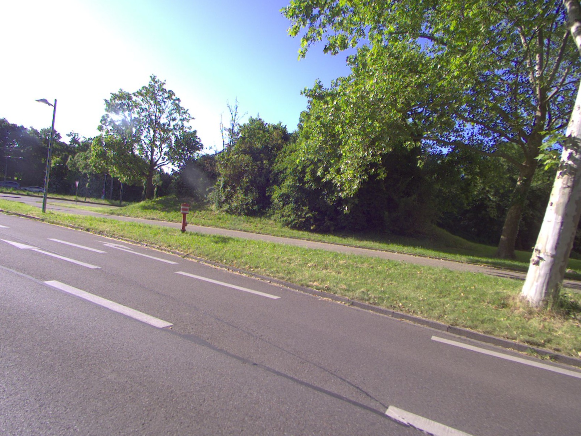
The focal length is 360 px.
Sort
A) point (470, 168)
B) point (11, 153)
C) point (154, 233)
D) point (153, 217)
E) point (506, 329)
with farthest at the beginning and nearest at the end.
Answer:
point (11, 153)
point (153, 217)
point (470, 168)
point (154, 233)
point (506, 329)

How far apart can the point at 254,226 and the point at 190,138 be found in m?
13.6

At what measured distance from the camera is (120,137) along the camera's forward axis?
1297 inches

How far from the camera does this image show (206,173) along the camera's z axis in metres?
29.1

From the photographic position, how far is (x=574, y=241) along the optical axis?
6920 mm

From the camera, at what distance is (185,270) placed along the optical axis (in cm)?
922

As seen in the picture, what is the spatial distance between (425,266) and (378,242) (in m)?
6.62

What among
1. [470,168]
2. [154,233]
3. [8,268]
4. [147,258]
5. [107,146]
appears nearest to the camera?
[8,268]

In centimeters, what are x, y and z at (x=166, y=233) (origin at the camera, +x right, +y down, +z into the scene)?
(-532, 64, 1524)

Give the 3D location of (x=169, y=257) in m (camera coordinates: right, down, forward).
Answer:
(-3.82, 1.21, 11.17)

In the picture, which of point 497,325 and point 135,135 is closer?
point 497,325

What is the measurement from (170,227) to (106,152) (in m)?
16.2

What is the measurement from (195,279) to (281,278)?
218 centimetres

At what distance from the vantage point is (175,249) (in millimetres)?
12169

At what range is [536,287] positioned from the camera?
7.18 metres

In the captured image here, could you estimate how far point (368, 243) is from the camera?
59.0 feet

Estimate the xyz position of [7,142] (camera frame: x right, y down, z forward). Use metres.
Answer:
(-56.19, -14.33, 69.71)

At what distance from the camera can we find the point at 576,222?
6843mm

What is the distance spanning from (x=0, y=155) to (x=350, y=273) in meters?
85.5

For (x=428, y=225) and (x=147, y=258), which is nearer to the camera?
(x=147, y=258)

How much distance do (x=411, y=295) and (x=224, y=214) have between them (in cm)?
1768

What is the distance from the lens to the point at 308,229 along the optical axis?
20.0 metres

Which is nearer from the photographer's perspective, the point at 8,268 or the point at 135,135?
the point at 8,268
